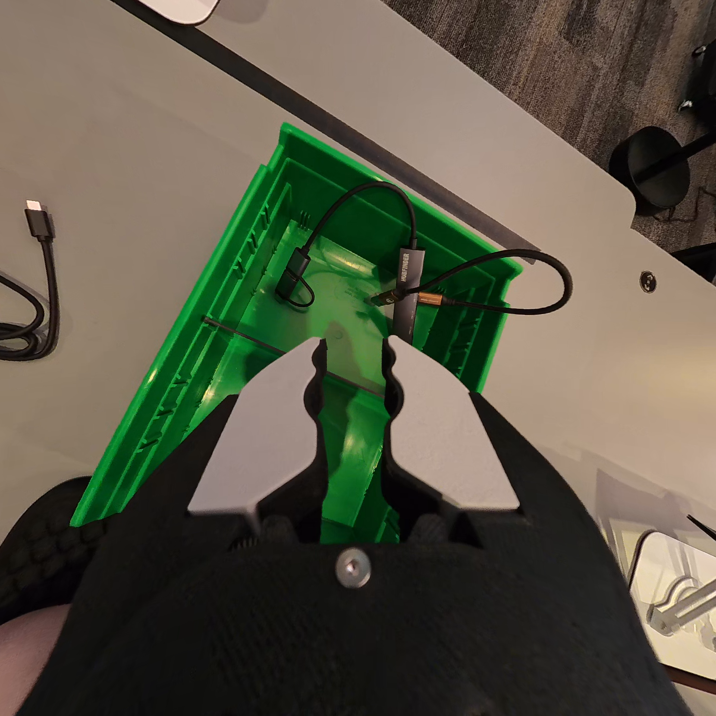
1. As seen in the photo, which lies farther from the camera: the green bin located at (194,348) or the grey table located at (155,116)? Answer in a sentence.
Measured from the camera, the farther of the green bin located at (194,348) and the grey table located at (155,116) is the grey table.
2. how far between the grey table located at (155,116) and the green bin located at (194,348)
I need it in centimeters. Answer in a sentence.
The actual distance between the grey table located at (155,116) and the green bin located at (194,348) is close to 23.8 centimeters.
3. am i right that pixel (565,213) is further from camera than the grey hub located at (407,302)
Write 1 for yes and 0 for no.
1
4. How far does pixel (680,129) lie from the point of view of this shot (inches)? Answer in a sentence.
Seen from the camera, pixel (680,129) lies at a depth of 58.5 inches.
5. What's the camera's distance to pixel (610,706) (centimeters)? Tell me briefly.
The camera is separated from pixel (610,706) by 3.7 centimeters.
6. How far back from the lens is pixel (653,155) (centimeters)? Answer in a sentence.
Seen from the camera, pixel (653,155) lies at a depth of 134.0 centimeters.
